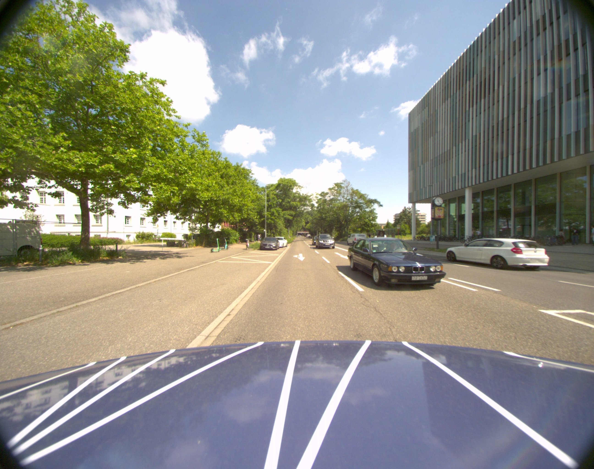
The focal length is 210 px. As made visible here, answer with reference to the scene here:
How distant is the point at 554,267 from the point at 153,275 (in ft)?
50.2

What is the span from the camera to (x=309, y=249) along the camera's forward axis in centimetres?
2396

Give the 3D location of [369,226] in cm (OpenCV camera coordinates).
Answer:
(2352, -352, 6883)

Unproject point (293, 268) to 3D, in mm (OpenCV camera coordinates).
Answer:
(-218, 1601, 10510)

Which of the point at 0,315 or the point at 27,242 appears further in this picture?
the point at 27,242

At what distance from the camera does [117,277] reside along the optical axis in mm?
7666

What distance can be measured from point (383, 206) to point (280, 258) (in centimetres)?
4457

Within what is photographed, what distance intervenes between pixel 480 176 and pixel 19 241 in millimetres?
43119

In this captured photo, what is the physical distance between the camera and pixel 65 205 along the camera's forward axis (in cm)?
2859

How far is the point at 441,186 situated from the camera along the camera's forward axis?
3506 centimetres

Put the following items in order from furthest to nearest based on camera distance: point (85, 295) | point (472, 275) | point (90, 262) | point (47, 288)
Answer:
point (90, 262) > point (472, 275) > point (47, 288) > point (85, 295)

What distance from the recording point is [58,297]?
17.3 feet

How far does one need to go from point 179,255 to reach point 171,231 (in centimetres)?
3096

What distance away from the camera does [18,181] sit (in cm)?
1011

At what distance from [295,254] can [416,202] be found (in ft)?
122

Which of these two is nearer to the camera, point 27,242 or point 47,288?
point 47,288

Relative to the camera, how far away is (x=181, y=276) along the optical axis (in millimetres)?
8382

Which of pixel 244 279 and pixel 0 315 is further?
pixel 244 279

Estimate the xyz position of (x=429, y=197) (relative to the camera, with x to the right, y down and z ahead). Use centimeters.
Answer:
(2428, -719, 3871)

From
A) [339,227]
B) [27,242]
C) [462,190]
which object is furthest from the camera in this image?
[339,227]

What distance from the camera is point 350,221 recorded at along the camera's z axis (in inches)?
2289

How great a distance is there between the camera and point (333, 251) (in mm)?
20668

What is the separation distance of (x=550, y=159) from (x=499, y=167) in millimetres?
4923
